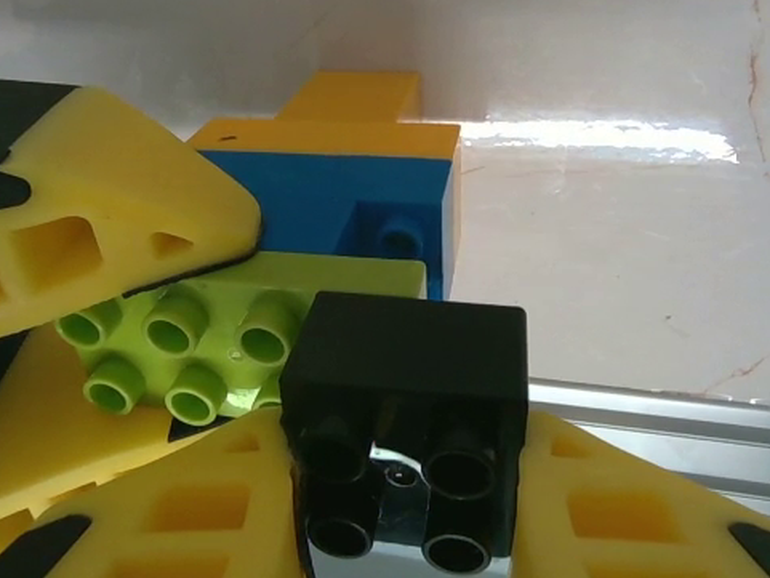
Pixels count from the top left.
Query: Ranking the objects by how close they appear to the image's bottom edge, closest first, does the little black brick at 402,357 rank above the blue brick at 338,210?
(A) no (B) yes
Result: B
Query: Would the little black brick at 402,357 need a longer hook than the blue brick at 338,210 to pull it in to the camera?
(A) no (B) yes
Result: A
Query: Reading the image line by line, starting at the top like a page of text, which of the little black brick at 402,357 or the blue brick at 338,210 comes earlier?
(A) the little black brick (B) the blue brick
Result: B
